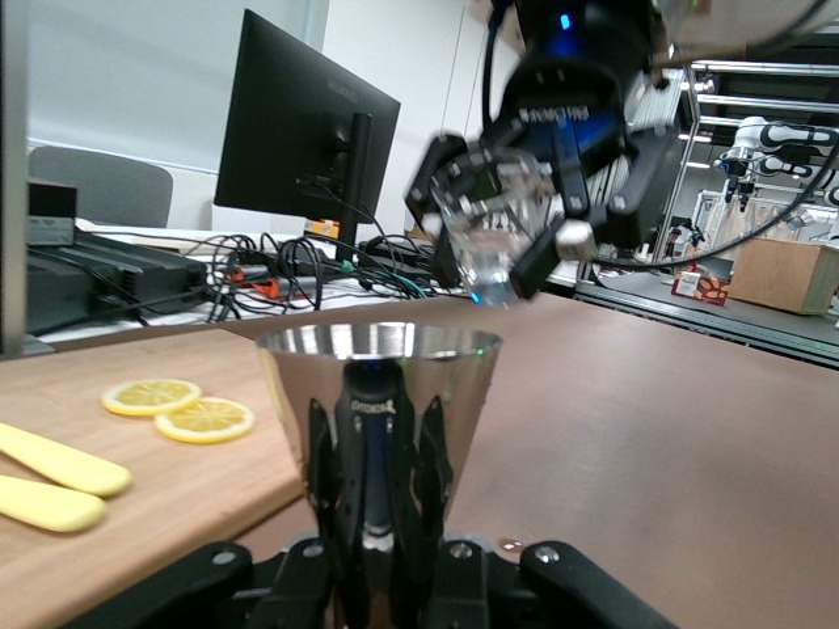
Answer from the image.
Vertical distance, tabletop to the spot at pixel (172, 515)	15 mm
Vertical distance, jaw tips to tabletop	80 mm
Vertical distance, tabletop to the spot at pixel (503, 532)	0 mm
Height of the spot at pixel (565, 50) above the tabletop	271 mm
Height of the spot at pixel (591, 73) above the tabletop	261 mm
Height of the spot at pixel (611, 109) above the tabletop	246 mm
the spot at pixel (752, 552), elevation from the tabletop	0 mm
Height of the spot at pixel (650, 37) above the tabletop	292 mm
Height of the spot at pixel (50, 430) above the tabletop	18 mm
